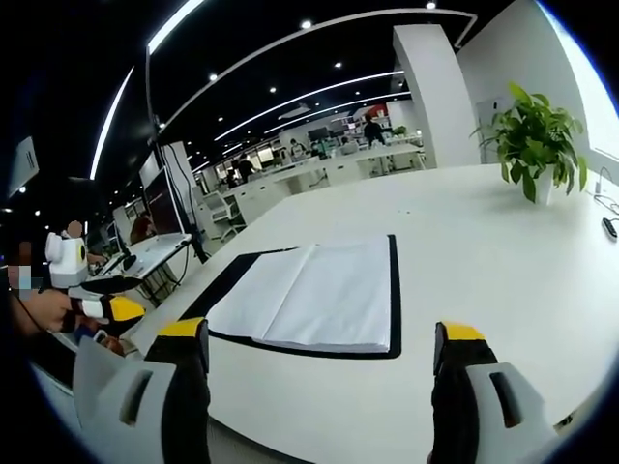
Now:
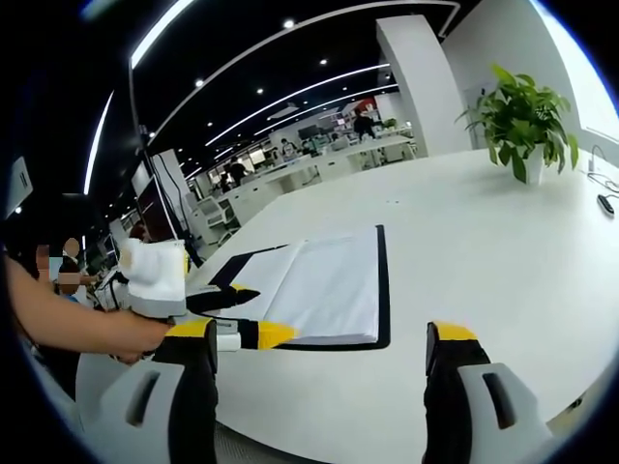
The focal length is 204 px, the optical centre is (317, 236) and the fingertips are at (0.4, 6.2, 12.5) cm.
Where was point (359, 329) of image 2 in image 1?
[372, 339]
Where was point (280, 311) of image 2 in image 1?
[291, 316]
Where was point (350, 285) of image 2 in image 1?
[362, 294]
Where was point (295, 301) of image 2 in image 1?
[306, 306]
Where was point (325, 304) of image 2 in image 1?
[337, 311]
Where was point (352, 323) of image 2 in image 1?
[365, 332]
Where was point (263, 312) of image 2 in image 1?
[272, 316]
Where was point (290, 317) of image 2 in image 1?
[301, 323]
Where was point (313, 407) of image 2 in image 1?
[322, 413]
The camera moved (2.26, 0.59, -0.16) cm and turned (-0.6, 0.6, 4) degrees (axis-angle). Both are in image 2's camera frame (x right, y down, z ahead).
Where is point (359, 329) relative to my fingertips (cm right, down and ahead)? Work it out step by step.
In image 1: (372, 339)
Lens distortion: too large to triangulate
Depth ≈ 22.9 cm
Right of the camera ≈ 5.1 cm
Down from the camera ≈ 11.5 cm
Offset = (right, down, depth) − fingertips = (5.1, 11.5, 22.9) − (0.4, 6.2, 12.5) = (4.7, 5.3, 10.4) cm
Would the fingertips close on that exact spot? no
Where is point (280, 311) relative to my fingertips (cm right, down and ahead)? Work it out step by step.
In image 1: (291, 316)
Lens distortion: too large to triangulate
Depth ≈ 31.8 cm
Right of the camera ≈ -6.1 cm
Down from the camera ≈ 12.5 cm
Offset = (right, down, depth) − fingertips = (-6.1, 12.5, 31.8) − (0.4, 6.2, 12.5) = (-6.5, 6.3, 19.3) cm
Would the fingertips close on that exact spot? no
